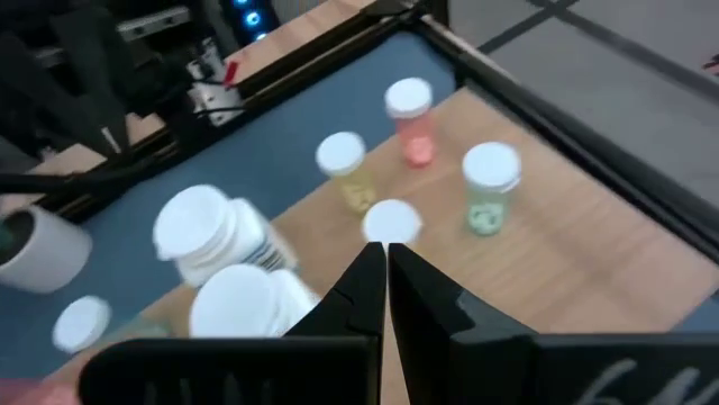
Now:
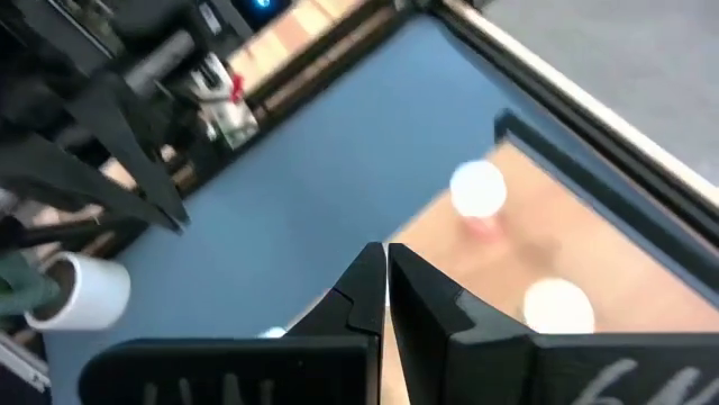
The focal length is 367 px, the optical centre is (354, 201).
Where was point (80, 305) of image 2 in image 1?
[35, 256]
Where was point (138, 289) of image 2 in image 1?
[99, 252]
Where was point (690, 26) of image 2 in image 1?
[641, 101]
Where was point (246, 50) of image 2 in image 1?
[244, 51]
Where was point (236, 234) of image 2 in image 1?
hidden
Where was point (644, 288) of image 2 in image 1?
[576, 195]
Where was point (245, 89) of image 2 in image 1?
[239, 77]
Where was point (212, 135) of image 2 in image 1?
[199, 112]
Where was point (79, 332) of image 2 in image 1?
[24, 296]
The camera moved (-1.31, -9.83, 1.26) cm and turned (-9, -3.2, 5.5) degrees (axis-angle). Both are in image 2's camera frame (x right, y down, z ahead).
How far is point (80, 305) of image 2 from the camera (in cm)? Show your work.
Match in image 1: (35, 256)
Lens distortion: small
Corrected for the turn = (35, 256) rotated by (9, 3.2, -5.5) degrees = (78, 224)
Shift in y = 224 − 305 = -81 px
Pixels from centre = 224 − 201 = 23 px
Depth = (focal length × move down − pixels from centre × move ahead) / shift = (367 × (-9.83) − 23 × 1.26) / (-81) = (-3607.61 − 28.98) / (-81) = -3636.59 / (-81) = 44.9 cm
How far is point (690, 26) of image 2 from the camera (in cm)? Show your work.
Match in image 1: (641, 101)
Lens distortion: small
Corrected for the turn = (641, 101) rotated by (9, 3.2, -5.5) degrees = (681, -3)
Shift in y = -3 − 26 = -29 px
Pixels from centre = -3 − 201 = -204 px
Depth = (focal length × move down − pixels from centre × move ahead) / shift = (367 × (-9.83) − (-204) × 1.26) / (-29) = (-3607.61 − (-257.04)) / (-29) = -3350.57 / (-29) = 115.5 cm
